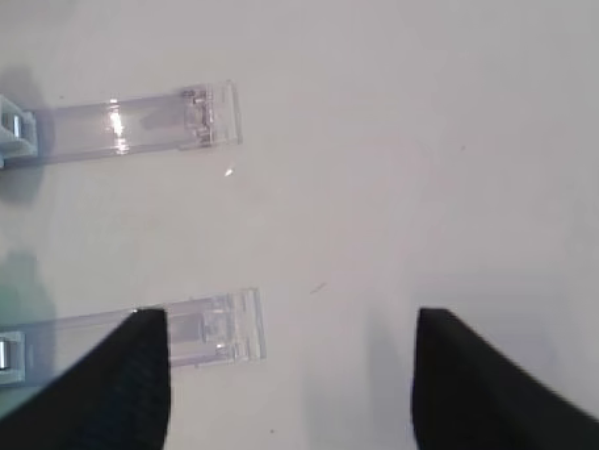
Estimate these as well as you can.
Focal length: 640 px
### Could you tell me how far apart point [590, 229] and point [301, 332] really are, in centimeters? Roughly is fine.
17 cm

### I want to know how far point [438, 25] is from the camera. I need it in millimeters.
393 mm

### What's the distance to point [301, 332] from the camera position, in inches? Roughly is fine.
14 in

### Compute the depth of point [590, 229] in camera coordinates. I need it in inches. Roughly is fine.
14 in

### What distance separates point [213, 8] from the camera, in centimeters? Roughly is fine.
40 cm

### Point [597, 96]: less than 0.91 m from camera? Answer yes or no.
Yes

